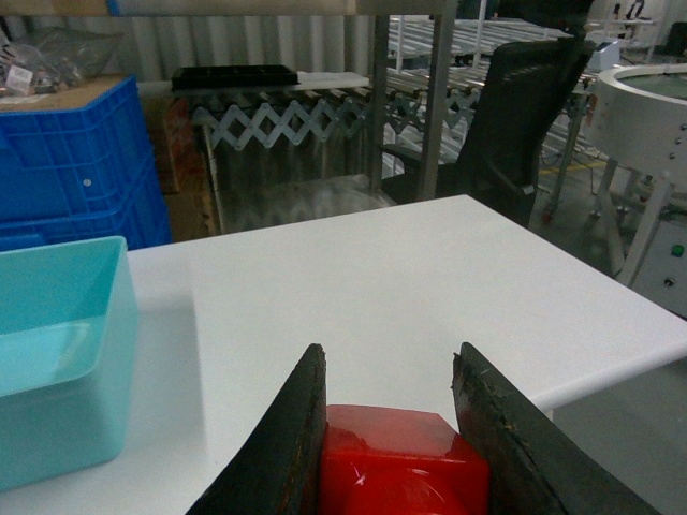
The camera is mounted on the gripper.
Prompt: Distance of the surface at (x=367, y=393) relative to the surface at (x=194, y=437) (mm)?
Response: 165 millimeters

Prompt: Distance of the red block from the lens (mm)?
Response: 76 millimeters

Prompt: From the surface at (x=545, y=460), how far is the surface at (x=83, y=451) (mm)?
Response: 384 millimeters

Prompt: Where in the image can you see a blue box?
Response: (x=64, y=353)

